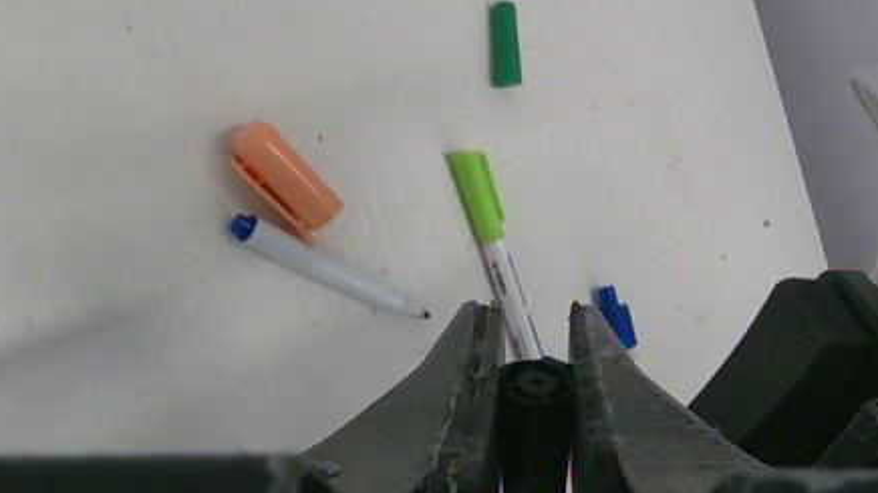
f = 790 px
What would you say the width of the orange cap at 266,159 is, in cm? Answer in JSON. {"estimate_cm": 1.7}
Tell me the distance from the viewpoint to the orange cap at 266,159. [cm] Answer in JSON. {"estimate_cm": 25.6}
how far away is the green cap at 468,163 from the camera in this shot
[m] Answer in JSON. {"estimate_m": 0.337}
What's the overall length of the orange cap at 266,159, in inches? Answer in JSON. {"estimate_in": 1.6}
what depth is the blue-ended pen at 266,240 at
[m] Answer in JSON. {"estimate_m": 0.263}
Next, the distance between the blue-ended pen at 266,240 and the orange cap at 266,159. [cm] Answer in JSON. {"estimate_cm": 2.7}
